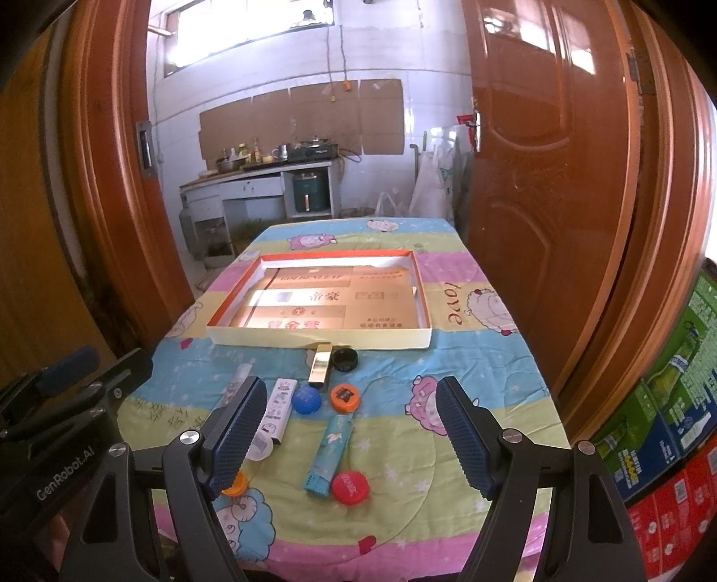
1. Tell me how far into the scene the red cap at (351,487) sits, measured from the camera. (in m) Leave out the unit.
0.188
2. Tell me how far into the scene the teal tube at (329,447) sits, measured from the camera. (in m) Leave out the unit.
0.223
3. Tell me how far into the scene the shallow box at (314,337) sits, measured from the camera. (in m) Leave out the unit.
0.333
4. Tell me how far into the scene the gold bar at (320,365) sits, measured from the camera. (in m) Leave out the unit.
0.300
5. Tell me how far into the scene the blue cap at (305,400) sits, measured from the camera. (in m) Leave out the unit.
0.265
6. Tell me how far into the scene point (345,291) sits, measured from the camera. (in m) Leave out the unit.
0.443
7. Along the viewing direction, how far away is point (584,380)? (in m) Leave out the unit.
0.468
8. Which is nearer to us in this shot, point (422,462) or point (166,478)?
point (166,478)
